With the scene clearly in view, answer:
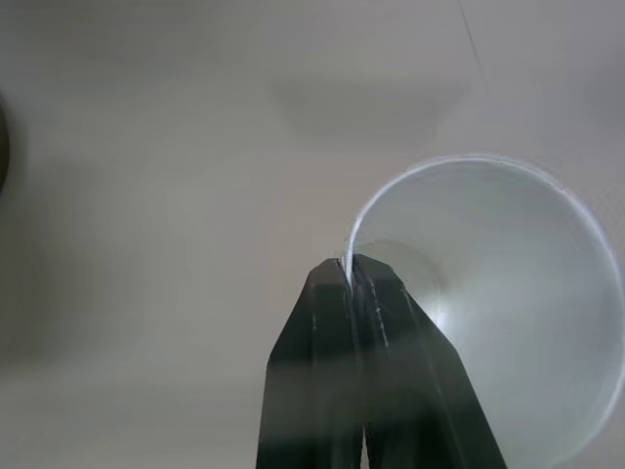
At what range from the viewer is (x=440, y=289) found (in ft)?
0.507

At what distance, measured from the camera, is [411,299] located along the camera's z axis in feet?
0.238

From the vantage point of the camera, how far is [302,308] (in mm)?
73

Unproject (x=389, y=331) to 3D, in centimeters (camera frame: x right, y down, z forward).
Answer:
(1.4, 1.6, 6.5)

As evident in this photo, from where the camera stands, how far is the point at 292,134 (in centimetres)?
20.4

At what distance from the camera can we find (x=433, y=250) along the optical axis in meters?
0.144

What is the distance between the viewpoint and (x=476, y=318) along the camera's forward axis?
140 mm

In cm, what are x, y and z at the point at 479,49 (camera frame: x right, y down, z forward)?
(11.4, -12.4, 25.5)

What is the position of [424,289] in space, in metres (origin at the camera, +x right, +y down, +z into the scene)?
(0.046, 0.022, 0.154)

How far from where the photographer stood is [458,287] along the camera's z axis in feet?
0.487

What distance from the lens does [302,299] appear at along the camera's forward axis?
0.076 m

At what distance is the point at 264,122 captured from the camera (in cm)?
20.1
